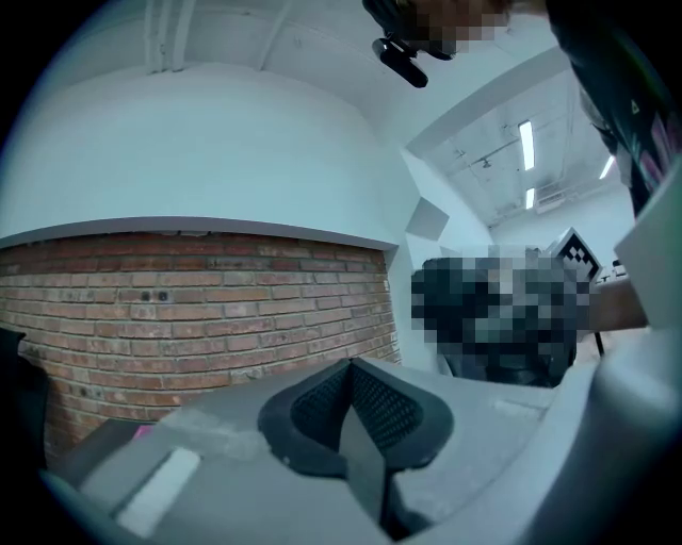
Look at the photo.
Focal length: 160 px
point (x=487, y=221) depth estimate (m): 3.539
point (x=220, y=266) depth estimate (m): 0.501
point (x=306, y=145) depth estimate (m): 0.686
point (x=407, y=303) depth estimate (m): 0.842
point (x=218, y=238) depth estimate (m): 0.514
